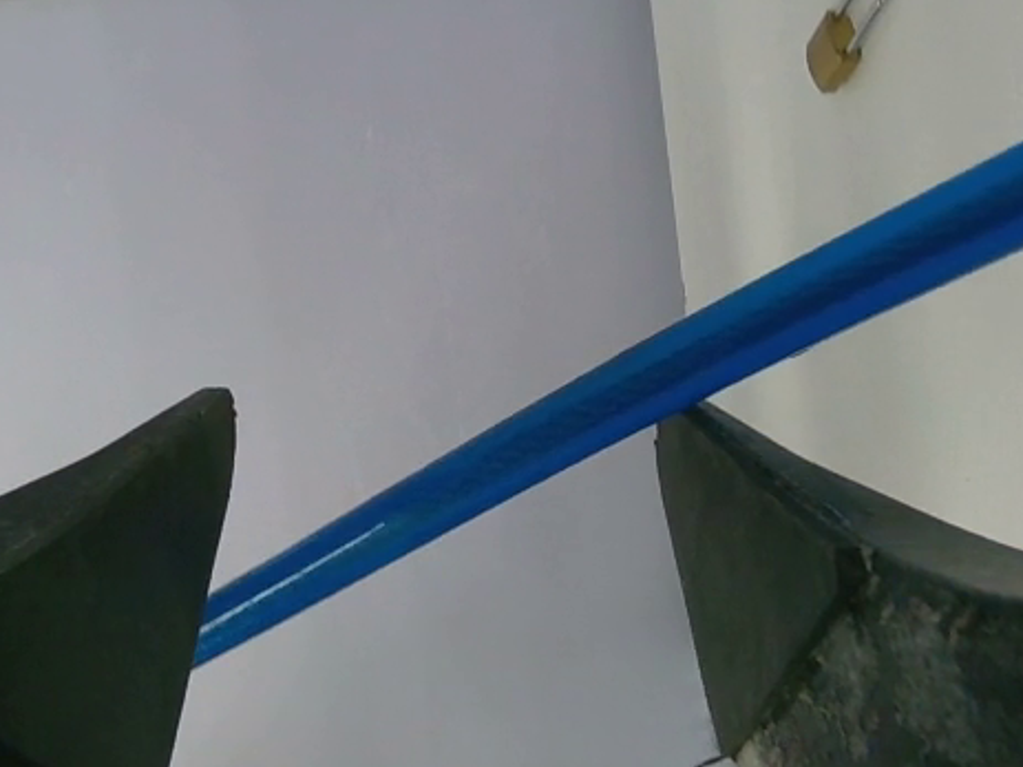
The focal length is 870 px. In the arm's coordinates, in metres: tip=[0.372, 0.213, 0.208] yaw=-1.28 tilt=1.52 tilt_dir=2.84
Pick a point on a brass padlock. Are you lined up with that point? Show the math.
Brass padlock: pixel (836, 43)
Going straight down, the gripper lands: right of the picture
Gap right in the picture ≈ -0.048 m
Gap up in the picture ≈ -0.284 m
Picture right, in the arm's axes = (cos(yaw), sin(yaw)) = (cos(-1.28), sin(-1.28)) = (0.287, -0.958)
Picture up, in the arm's axes = (-sin(yaw), cos(yaw)) = (0.958, 0.287)
Move = gap right * picture right + gap up * picture up = -0.048 * (0.287, -0.958) + (-0.284) * (0.958, 0.287) = (-0.286, -0.036) m
Target = tip + move = (0.372, 0.213) + (-0.286, -0.036) = (0.086, 0.177) m
Distance to move = sqrt((-0.286)^2 + (-0.036)^2) = 0.288 m
Lined up (within 0.02 m)? 0.288 >= 0.02, so no
